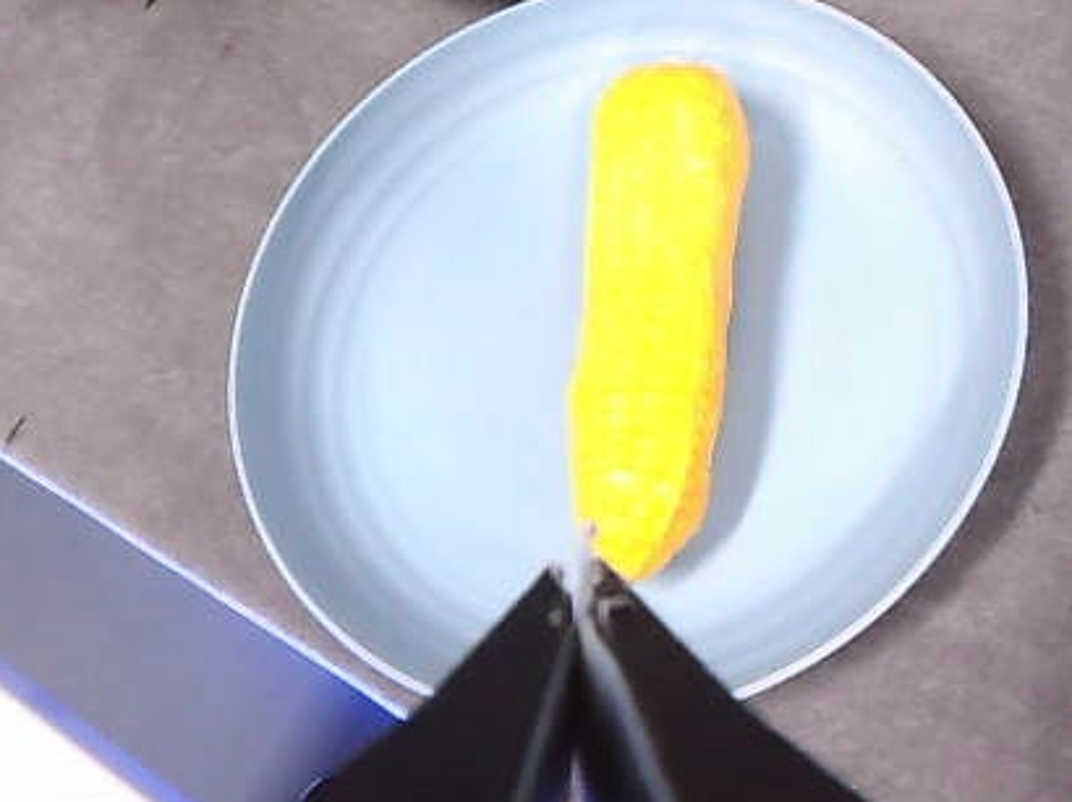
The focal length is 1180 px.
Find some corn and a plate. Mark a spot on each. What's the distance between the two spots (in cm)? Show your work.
Corn: at (673, 150), depth ≈ 28.4 cm
Plate: at (406, 330), depth ≈ 32.6 cm
Offset across the image ≈ 8.2 cm
Depth offset = 32.6 − 28.4 = 4.2 cm
Total distance = √(offset across the image² + depth offset²) = √(8.2² + 4.2²) = 9.2 cm
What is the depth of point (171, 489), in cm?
33.3
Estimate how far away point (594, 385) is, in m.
0.271
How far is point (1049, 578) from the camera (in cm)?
26.2
